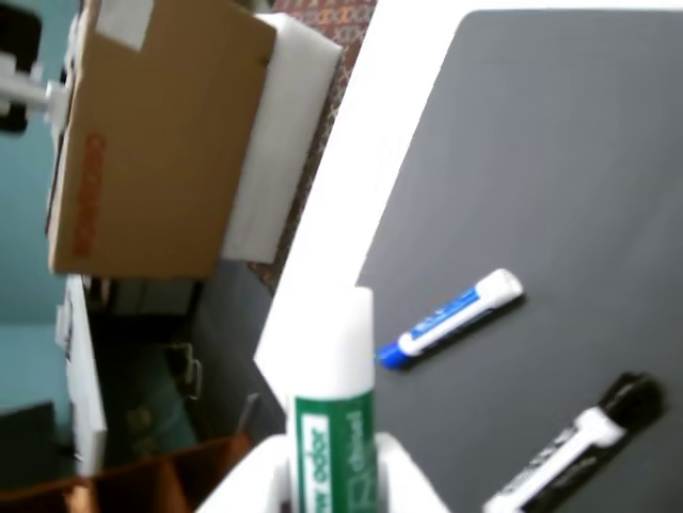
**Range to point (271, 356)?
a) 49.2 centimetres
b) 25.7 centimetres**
a

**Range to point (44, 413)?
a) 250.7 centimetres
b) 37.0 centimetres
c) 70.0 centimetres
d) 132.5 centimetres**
a

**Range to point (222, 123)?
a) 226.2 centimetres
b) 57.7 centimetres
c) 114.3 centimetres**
b

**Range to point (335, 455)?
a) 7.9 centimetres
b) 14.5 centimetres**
a

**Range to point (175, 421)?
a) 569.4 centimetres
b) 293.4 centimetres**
b

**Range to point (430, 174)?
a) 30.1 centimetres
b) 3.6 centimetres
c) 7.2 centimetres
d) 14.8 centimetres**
a

